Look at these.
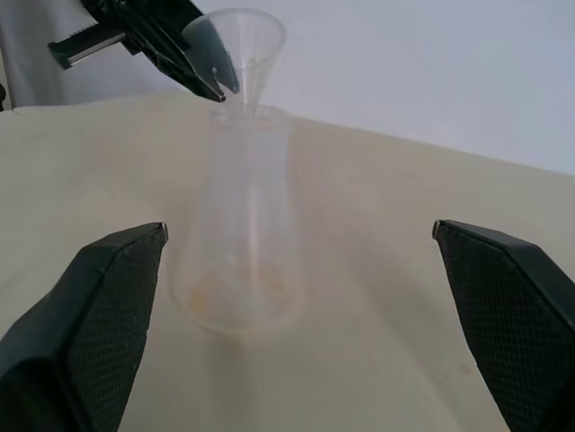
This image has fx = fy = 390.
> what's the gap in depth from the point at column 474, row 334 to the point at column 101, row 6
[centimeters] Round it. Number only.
14
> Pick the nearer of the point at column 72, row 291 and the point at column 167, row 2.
point at column 72, row 291
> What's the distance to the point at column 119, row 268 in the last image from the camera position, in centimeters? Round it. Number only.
7
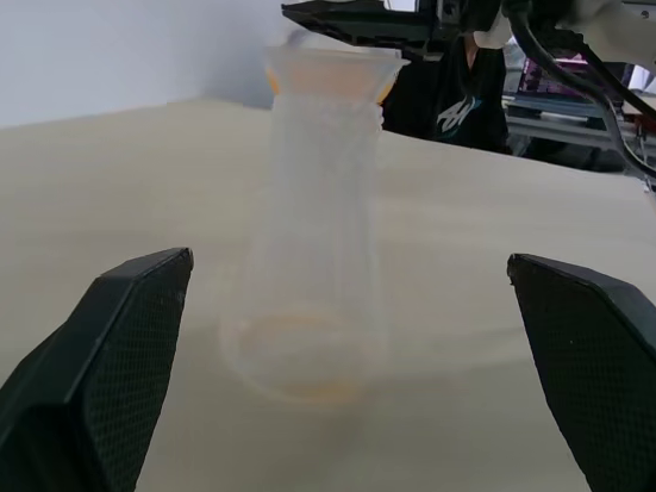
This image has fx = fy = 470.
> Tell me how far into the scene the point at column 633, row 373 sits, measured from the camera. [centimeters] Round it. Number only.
6
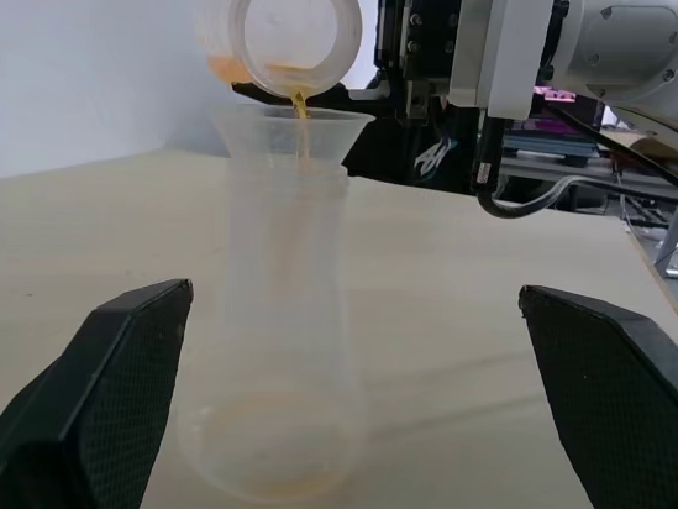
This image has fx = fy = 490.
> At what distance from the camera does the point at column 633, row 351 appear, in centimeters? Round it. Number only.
7
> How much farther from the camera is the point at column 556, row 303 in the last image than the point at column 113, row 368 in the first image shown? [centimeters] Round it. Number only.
2
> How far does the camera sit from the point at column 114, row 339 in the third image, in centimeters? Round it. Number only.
7
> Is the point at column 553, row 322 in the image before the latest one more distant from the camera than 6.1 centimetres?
Yes.
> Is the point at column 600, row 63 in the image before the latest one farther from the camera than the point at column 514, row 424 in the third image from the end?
Yes.
